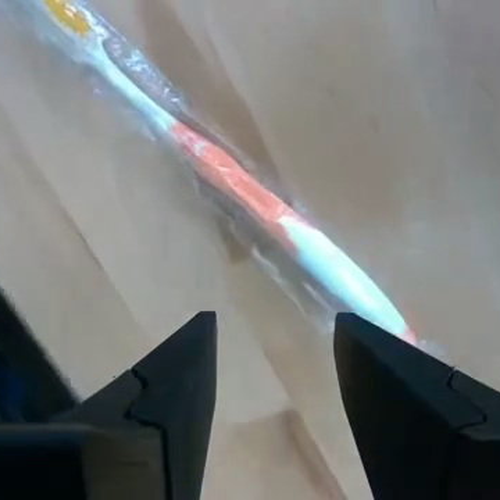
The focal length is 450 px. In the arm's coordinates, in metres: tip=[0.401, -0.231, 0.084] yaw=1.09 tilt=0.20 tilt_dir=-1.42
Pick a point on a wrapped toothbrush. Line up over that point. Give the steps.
Wrapped toothbrush: pixel (240, 195)
Where the gripper would land: (287, 221)
Error right in the picture ≈ -0.019 m
Error up in the picture ≈ 0.010 m
Picture right, in the arm's axes = (cos(yaw), sin(yaw)) = (cos(1.09), sin(1.09)) = (0.462, 0.887)
Picture up, in the arm's axes = (-sin(yaw), cos(yaw)) = (-0.887, 0.462)
Move = error right * picture right + error up * picture up = -0.019 * (0.462, 0.887) + 0.010 * (-0.887, 0.462) = (-0.018, -0.012) m
New position = tip + move = (0.401, -0.231) + (-0.018, -0.012) = (0.383, -0.243) m
Length of the move = sqrt((-0.018)^2 + (-0.012)^2) = 0.022 m
Lined up before the move (within 0.02 m)? 0.022 >= 0.02, so no
